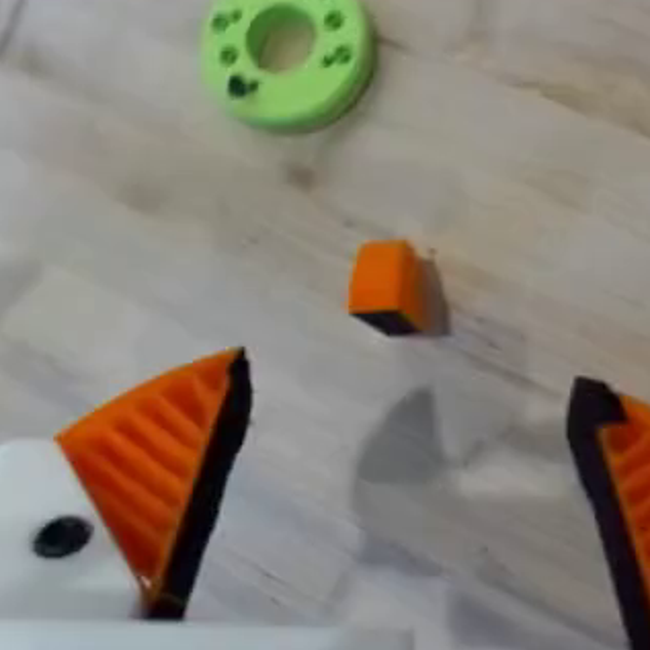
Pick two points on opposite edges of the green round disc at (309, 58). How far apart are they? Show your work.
Physical span ~ 9.0 cm
Edges: (201, 58), (374, 58)
Span in the image = 374 - 201 = 173 px
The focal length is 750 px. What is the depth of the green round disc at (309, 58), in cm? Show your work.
Depth = focal length * physical span / span in the image = 750 * 9.0 / 173 = 39.0 cm
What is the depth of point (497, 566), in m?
0.354
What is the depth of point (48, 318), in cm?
40.6
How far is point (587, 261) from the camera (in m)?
0.362
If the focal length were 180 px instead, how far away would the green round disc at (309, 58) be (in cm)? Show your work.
Depth = focal length * physical span / span in the image = 180 * 9.0 / 173 = 9.4 cm
